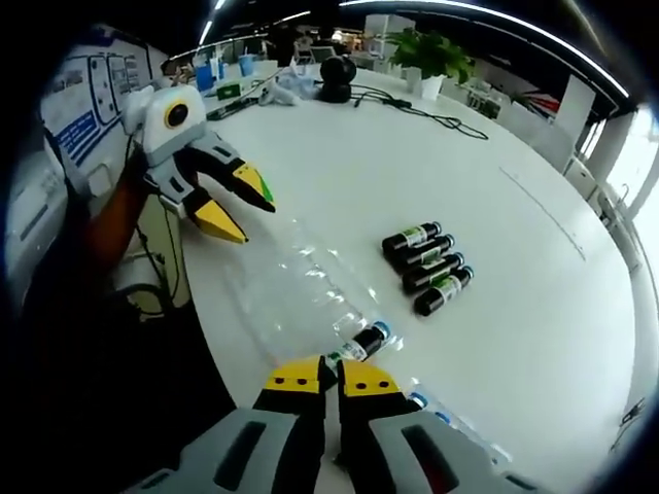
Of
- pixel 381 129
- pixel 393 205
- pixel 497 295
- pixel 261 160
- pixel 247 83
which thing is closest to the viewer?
pixel 497 295

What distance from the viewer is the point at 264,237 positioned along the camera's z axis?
0.673 feet

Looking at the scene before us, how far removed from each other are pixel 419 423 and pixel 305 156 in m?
0.324

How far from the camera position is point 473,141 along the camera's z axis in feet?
1.402

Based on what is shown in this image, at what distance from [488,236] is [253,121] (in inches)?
19.23

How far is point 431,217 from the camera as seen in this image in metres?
0.238

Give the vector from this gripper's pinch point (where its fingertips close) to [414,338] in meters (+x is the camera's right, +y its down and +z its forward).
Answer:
(0.049, 0.013, 0.029)

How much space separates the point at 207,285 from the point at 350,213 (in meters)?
0.163

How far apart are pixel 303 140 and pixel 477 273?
0.325 m

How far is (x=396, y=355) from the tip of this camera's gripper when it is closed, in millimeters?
45

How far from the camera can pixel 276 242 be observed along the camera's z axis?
20.3cm

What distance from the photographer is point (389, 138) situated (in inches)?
14.10

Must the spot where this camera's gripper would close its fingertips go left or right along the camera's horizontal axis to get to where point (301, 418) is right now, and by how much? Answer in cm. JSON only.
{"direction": "left", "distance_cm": 2.4}

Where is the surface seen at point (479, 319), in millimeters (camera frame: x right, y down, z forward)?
(131, 62, 166)

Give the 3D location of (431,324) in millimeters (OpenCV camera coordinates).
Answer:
(77, 60, 164)

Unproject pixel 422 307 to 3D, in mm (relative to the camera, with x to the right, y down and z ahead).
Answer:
(68, 44, 164)

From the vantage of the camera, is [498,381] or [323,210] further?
[323,210]

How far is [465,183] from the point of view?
294 mm

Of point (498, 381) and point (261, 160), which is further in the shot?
point (261, 160)

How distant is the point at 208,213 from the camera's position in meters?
0.153

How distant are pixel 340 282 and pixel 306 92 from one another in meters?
0.575

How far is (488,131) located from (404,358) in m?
0.795

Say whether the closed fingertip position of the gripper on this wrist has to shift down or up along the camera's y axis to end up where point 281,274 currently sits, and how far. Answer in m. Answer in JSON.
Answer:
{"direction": "up", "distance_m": 0.037}

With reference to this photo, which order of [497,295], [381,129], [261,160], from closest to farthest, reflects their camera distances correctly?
1. [497,295]
2. [261,160]
3. [381,129]

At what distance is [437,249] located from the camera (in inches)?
7.45

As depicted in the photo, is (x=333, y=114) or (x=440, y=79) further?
(x=440, y=79)

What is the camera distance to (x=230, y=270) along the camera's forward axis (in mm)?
181
